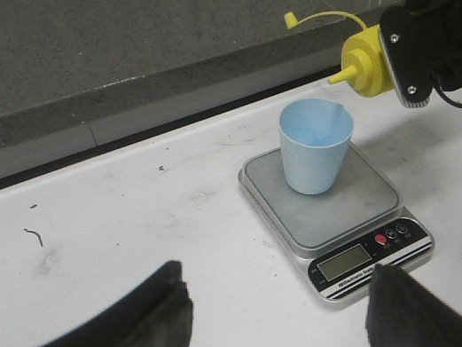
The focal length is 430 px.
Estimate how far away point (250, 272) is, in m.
0.448
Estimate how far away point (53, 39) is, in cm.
52.1
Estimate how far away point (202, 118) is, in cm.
60.7
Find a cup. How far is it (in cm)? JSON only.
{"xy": [316, 126], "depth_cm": 46.1}
